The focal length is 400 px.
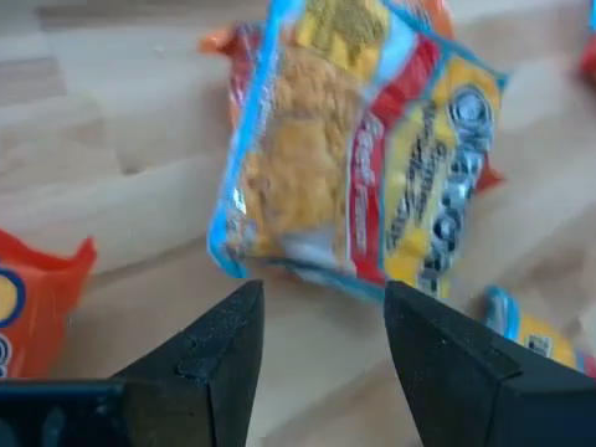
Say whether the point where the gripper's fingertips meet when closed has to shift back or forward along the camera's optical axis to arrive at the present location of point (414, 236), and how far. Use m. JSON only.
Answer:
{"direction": "forward", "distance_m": 0.055}

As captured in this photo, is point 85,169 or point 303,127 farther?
point 85,169

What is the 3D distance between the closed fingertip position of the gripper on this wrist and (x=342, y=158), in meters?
0.058

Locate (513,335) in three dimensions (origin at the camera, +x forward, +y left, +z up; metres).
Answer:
(0.211, -0.112, -0.059)

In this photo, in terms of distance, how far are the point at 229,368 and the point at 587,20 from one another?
42.6cm

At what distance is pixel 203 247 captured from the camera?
0.611 ft

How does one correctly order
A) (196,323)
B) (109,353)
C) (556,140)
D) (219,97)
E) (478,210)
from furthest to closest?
(556,140) → (478,210) → (219,97) → (109,353) → (196,323)

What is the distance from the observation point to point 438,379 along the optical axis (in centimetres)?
7.5

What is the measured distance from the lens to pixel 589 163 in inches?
12.06

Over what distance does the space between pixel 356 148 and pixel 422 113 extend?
0.126 ft

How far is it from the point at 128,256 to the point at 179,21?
0.123 m

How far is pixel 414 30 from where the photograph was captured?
168 mm

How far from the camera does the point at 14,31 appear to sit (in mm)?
174

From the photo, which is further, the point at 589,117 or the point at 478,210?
the point at 589,117

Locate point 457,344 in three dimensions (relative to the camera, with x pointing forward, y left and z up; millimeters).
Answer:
(70, -28, -21)

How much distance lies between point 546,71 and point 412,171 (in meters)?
0.226

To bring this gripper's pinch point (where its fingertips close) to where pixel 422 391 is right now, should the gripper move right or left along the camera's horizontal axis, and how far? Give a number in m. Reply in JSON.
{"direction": "right", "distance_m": 0.018}

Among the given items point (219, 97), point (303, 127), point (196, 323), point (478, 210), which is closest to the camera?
point (196, 323)

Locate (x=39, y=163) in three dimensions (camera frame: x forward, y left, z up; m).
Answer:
(0.167, 0.110, 0.026)

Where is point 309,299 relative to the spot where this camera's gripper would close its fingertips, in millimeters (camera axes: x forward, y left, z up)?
(91, 2, -18)

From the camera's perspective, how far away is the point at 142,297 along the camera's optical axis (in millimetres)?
172

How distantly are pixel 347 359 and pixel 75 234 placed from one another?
0.139 metres

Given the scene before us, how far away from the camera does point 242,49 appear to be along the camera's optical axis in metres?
0.181

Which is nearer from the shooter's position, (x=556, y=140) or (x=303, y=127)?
(x=303, y=127)

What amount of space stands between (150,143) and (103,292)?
7.1cm

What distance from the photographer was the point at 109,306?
0.546 ft

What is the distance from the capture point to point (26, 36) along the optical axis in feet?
0.577
